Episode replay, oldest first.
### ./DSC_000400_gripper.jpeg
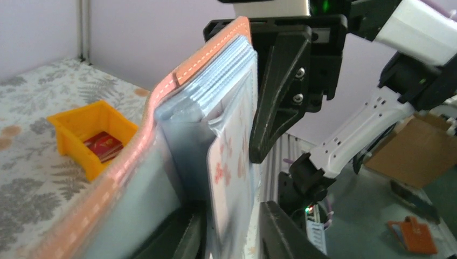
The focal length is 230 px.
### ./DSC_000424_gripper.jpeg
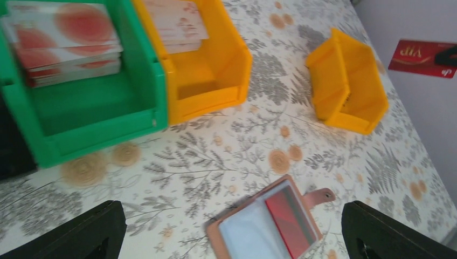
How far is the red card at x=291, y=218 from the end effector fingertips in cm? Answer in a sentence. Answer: Right now, the red card at x=291, y=218 is 26.0 centimeters from the gripper tips.
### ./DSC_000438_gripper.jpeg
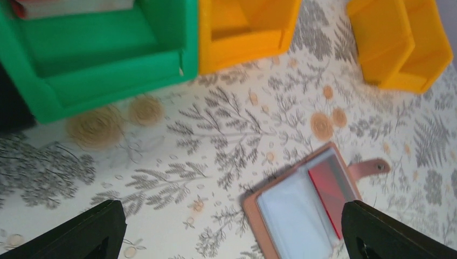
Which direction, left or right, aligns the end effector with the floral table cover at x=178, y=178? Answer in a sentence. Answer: Aligning the TCP with the floral table cover at x=178, y=178 requires a shift to the left.
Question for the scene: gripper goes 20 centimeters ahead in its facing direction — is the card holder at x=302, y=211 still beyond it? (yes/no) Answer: no
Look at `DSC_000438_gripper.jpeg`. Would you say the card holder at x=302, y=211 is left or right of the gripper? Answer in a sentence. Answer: With the gripper as reference, the card holder at x=302, y=211 sits to the right.
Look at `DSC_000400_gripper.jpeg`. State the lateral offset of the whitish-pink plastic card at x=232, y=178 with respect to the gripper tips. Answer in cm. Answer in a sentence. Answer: In the left-right direction, the whitish-pink plastic card at x=232, y=178 is displaced from the claw by 0.1 centimeters left.
